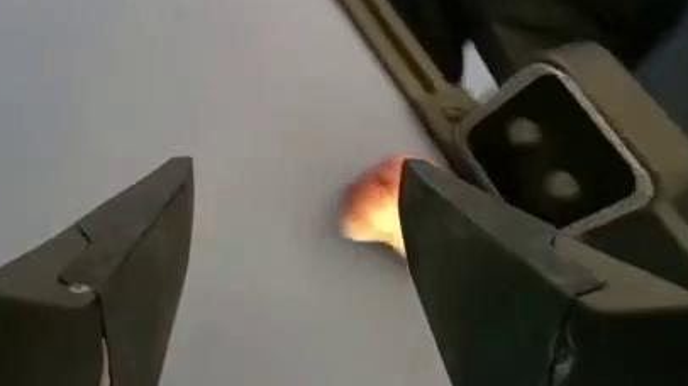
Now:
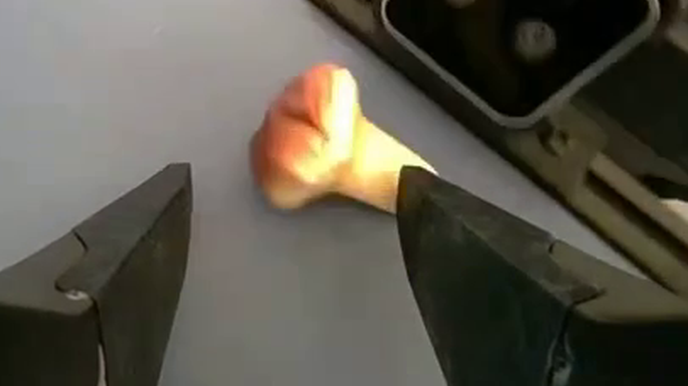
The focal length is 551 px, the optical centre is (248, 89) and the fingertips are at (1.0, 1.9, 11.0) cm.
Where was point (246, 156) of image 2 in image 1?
[335, 200]
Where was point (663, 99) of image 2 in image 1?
[647, 256]
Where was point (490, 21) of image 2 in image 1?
[539, 164]
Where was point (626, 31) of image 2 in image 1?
[623, 196]
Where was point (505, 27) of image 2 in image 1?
[547, 171]
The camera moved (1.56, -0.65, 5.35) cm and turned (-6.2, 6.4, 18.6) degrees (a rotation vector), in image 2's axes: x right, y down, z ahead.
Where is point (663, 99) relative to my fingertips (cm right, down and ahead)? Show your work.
In image 1: (647, 256)
Lens distortion: small
Corrected for the turn = (647, 256) rotated by (6.2, -6.4, -18.6) degrees = (576, 70)
Parallax in x = 576 − 663 = -87 px
Pixels from centre = 576 − 248 = 328 px
Depth = (focal length × move right − pixels from centre × move ahead) ÷ parallax = (551 × 1.56 − 328 × 5.35) ÷ (-87) = (859.56 − 1754.8) ÷ (-87) = -895.24 ÷ (-87) = 10.3 cm
Right of the camera = (x − centre x) × depth ÷ focal length = (663 − 248) × 10.3 ÷ 551 = 7.8 cm
Down from the camera = (y − centre y) × depth ÷ focal length = (99 − 89) × 10.3 ÷ 551 = 0.2 cm
Offset = (right, down, depth) − fingertips = (7.8, 0.2, 10.3) − (1.0, 1.9, 11.0) = (6.8, -1.7, -0.7) cm
Would closing now pinch that exact spot? no
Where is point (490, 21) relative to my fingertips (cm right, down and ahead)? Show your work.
In image 1: (539, 164)
Lens distortion: small, but there's too little parallax to triangulate reliably
Estimated depth ≈ 11.1 cm
Right of the camera = (x − centre x) × depth ÷ focal length = (490 − 248) × 11.1 ÷ 551 = 4.9 cm
Down from the camera = (y − centre y) × depth ÷ focal length = (21 − 89) × 11.1 ÷ 551 = -1.4 cm
Offset = (right, down, depth) − fingertips = (4.9, -1.4, 11.1) − (1.0, 1.9, 11.0) = (3.9, -3.3, 0.1) cm
Would closing now pinch that exact spot? no
